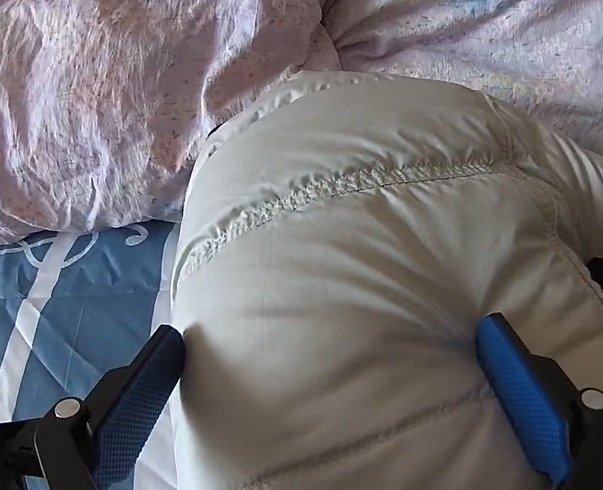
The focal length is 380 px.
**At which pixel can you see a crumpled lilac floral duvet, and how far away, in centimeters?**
(211,37), 25 centimetres

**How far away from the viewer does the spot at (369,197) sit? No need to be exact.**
About 12 centimetres

